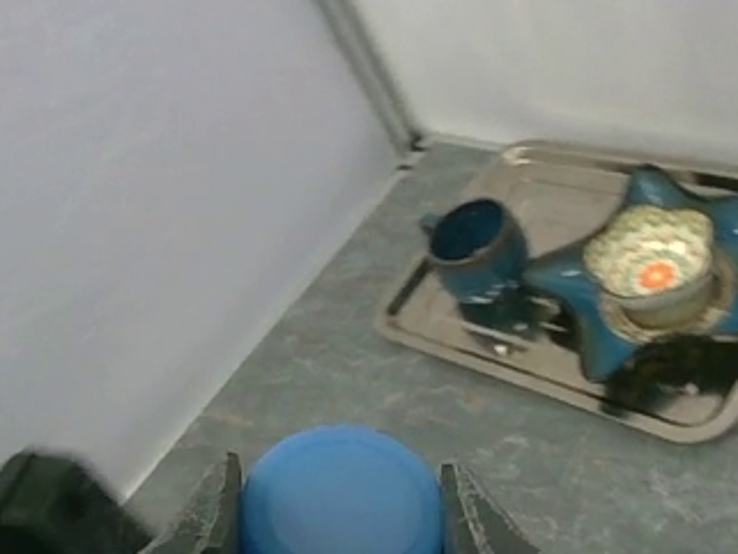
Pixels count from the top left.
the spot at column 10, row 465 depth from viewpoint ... 22.1 centimetres
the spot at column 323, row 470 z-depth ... 13.4 centimetres
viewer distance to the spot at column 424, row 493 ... 13.1 centimetres
